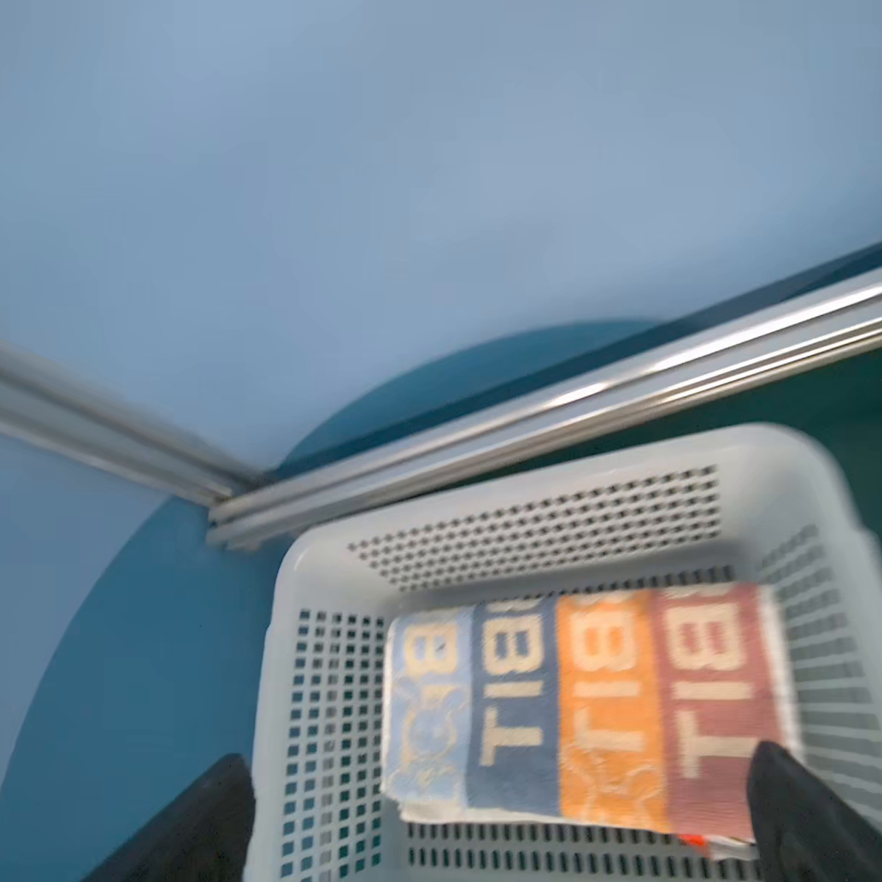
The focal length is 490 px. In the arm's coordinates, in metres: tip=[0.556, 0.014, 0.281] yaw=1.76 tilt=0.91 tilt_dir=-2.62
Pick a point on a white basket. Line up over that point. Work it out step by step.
White basket: at (731, 503)
Where the gripper would land: (642, 690)
Error right in the picture ≈ 0.064 m
Error up in the picture ≈ 0.094 m
Picture right, in the arm's axes = (cos(yaw), sin(yaw)) = (cos(1.76), sin(1.76)) = (-0.188, 0.982)
Picture up, in the arm's axes = (-sin(yaw), cos(yaw)) = (-0.982, -0.188)
Move = error right · picture right + error up · picture up = 0.064 · (-0.188, 0.982) + 0.094 · (-0.982, -0.188) = (-0.104, 0.045) m
New position = tip + move = (0.556, 0.014) + (-0.104, 0.045) = (0.452, 0.059) m
Distance to move = √((-0.104)² + 0.045²) = 0.113 m
Lined up already (within 0.02 m)? 0.113 ≥ 0.02, so no
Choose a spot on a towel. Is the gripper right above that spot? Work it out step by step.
Towel: at (584, 708)
Where the gripper would land: (642, 690)
Error right in the picture ≈ -0.034 m
Error up in the picture ≈ -0.010 m
Picture right, in the arm's axes = (cos(yaw), sin(yaw)) = (cos(1.76), sin(1.76)) = (-0.188, 0.982)
Picture up, in the arm's axes = (-sin(yaw), cos(yaw)) = (-0.982, -0.188)
Move = error right · picture right + error up · picture up = -0.034 · (-0.188, 0.982) + (-0.010) · (-0.982, -0.188) = (0.016, -0.032) m
New position = tip + move = (0.556, 0.014) + (0.016, -0.032) = (0.572, -0.018) m
Distance to move = √(0.016² + (-0.032)²) = 0.036 m
Lined up (within 0.02 m)? 0.036 ≥ 0.02, so no
